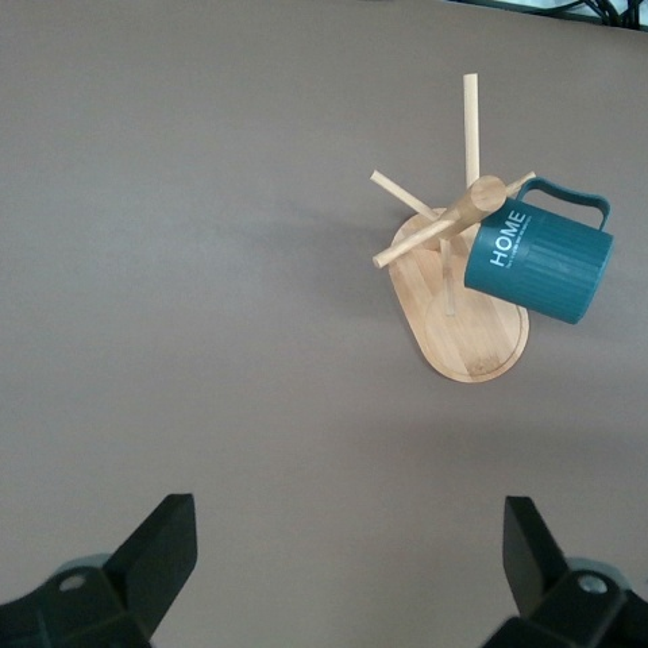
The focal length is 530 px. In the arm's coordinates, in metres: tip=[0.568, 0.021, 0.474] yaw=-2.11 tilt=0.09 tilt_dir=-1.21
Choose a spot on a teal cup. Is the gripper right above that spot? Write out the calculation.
Teal cup: at (537, 259)
Spot straight below the gripper: (354, 372)
Error right in the picture: about 0.141 m
Error up in the picture: about 0.108 m
Picture right, in the arm's axes = (cos(yaw), sin(yaw)) = (cos(-2.11), sin(-2.11)) = (-0.513, -0.858)
Picture up, in the arm's axes = (-sin(yaw), cos(yaw)) = (0.858, -0.513)
Move = error right * picture right + error up * picture up = 0.141 * (-0.513, -0.858) + 0.108 * (0.858, -0.513) = (0.020, -0.176) m
New position = tip + move = (0.568, 0.021) + (0.020, -0.176) = (0.588, -0.155) m
Distance to move = sqrt(0.020^2 + (-0.176)^2) = 0.177 m
Lined up (within 0.02 m)? 0.177 >= 0.02, so no
